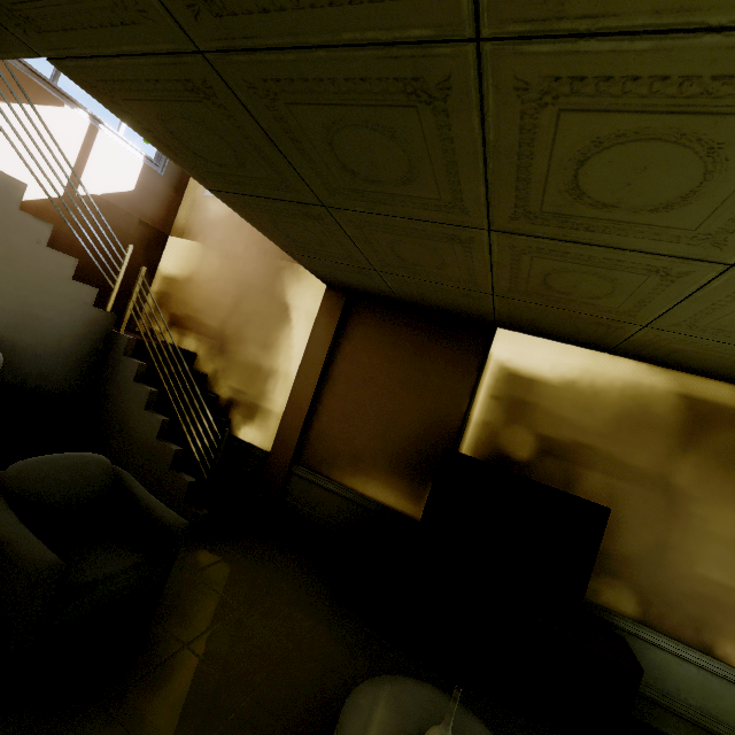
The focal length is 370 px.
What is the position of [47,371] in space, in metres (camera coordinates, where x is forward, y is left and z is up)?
(3.72, 3.24, -0.04)

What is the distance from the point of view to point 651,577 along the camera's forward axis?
302 centimetres

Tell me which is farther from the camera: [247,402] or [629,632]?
[247,402]

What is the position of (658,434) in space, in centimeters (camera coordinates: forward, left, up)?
(314, -249, -57)

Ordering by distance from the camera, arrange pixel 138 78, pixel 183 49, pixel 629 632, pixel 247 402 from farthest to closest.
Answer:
pixel 247 402 → pixel 629 632 → pixel 138 78 → pixel 183 49

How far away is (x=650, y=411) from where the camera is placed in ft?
10.5

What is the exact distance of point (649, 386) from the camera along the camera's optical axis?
322 cm

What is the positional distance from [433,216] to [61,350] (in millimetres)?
4003

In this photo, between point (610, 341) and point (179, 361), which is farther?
point (179, 361)

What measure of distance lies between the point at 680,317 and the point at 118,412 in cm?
491

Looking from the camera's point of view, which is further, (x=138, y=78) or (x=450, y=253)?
(x=450, y=253)

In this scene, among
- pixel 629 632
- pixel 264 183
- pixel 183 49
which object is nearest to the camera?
pixel 183 49

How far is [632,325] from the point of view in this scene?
2.51 metres

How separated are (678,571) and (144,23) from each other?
466cm

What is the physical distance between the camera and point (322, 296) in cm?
447

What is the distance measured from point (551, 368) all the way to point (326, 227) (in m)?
2.45

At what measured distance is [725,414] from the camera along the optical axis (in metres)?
3.01

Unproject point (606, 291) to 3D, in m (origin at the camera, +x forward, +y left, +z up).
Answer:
(2.13, -1.39, 0.44)

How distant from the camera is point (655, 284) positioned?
1874mm

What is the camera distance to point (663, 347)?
8.94ft

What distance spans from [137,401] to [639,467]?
485 cm

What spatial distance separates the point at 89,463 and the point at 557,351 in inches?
150

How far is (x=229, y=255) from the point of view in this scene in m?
5.07
